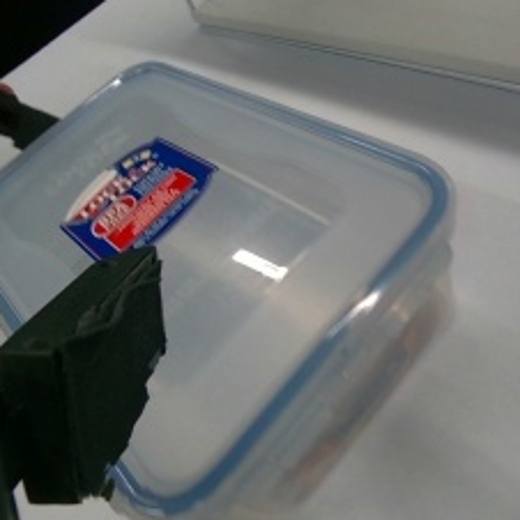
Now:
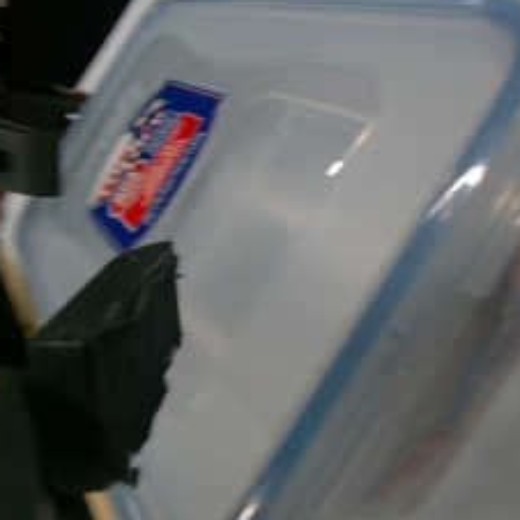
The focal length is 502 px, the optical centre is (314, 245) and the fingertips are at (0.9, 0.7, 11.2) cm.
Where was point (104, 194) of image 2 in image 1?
[86, 215]
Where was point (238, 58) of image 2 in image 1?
[227, 139]
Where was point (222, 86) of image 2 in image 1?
[212, 158]
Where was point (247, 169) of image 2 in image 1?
[231, 234]
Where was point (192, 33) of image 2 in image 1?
[180, 105]
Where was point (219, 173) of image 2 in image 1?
[205, 231]
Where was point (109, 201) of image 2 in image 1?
[93, 222]
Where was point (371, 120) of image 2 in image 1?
[332, 223]
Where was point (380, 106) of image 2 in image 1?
[340, 214]
